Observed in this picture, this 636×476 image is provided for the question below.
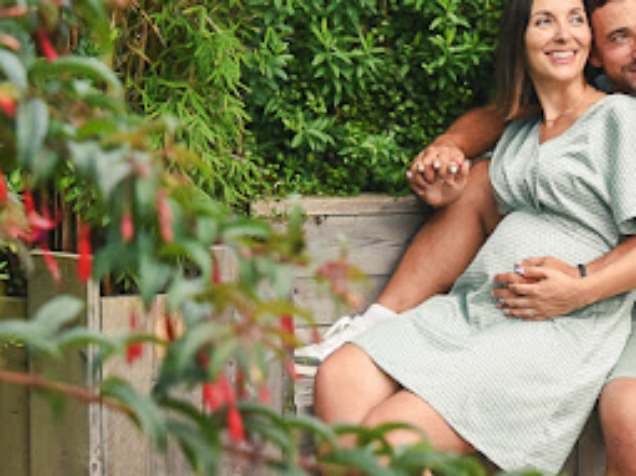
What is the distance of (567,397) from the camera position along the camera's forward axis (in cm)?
246

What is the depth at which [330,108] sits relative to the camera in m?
3.14

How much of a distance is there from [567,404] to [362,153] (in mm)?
803

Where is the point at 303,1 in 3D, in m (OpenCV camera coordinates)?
(-0.03, -0.54, 2.95)

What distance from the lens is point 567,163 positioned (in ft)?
8.68

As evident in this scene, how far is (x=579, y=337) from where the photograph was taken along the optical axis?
8.31 ft

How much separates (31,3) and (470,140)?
7.18ft

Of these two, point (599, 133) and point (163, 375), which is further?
point (599, 133)

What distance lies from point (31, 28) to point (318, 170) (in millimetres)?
2229

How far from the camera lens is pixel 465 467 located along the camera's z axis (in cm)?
78

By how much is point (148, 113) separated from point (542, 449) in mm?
1021

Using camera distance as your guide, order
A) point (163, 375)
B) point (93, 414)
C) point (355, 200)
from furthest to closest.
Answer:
point (355, 200), point (93, 414), point (163, 375)

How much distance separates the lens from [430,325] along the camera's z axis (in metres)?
2.59

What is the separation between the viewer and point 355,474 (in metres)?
0.81

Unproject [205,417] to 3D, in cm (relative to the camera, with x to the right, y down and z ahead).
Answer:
(-6, 10, 75)

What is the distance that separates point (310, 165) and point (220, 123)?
33 centimetres

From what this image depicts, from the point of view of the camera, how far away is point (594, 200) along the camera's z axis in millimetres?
2636

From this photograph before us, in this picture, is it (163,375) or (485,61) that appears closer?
(163,375)

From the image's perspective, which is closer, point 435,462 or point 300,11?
point 435,462

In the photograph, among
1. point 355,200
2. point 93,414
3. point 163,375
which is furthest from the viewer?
point 355,200

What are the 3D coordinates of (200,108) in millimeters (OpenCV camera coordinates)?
(-243, -270, 2718)

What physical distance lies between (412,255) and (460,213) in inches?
5.6

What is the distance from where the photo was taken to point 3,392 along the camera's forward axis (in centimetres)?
255
